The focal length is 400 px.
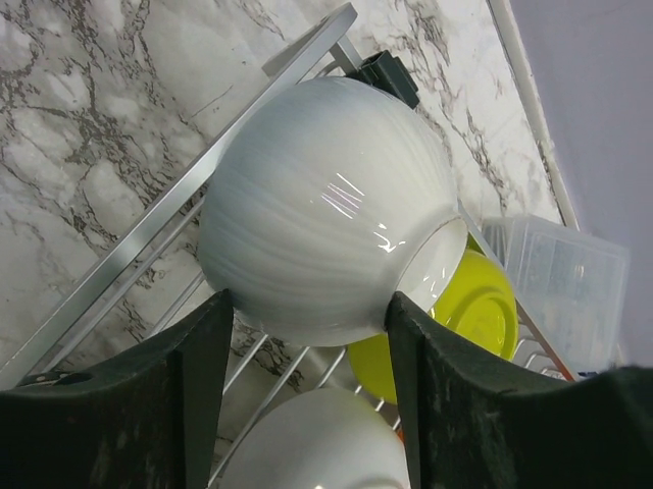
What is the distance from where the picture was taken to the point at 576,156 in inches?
16.37

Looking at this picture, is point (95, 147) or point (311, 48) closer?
point (311, 48)

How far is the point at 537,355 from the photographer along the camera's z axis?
336 mm

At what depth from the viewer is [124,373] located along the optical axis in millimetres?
75

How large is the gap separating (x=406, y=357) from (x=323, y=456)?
4.23 inches

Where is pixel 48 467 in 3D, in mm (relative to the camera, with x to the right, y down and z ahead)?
(-37, 29, 52)

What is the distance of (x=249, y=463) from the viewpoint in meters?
0.192

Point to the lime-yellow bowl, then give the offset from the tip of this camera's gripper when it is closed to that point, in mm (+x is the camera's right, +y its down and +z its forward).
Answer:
[480,307], offset (88, 13, 70)

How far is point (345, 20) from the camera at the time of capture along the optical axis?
0.531ft

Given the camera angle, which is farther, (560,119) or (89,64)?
(560,119)

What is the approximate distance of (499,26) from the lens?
1.172 ft

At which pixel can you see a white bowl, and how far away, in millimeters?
(316,204), 128 millimeters

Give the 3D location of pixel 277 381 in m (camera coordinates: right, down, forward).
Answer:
(-0.035, 0.089, 0.265)

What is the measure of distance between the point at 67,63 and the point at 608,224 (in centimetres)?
50.5

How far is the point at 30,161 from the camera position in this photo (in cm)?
18.6

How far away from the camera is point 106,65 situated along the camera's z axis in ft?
0.653

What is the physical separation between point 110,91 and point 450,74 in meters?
0.253

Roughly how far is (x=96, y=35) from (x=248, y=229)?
149 mm

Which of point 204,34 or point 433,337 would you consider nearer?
point 433,337
